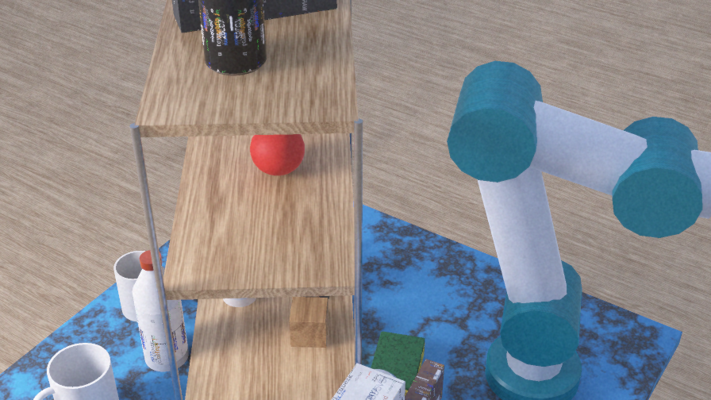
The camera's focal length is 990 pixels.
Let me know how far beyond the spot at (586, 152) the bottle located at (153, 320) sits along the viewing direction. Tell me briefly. Approximately 0.23 m.
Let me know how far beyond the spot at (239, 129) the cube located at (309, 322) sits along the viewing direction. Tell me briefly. Approximately 0.37 m.
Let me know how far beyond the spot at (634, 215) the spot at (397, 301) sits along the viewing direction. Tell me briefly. Approximately 0.39 m.
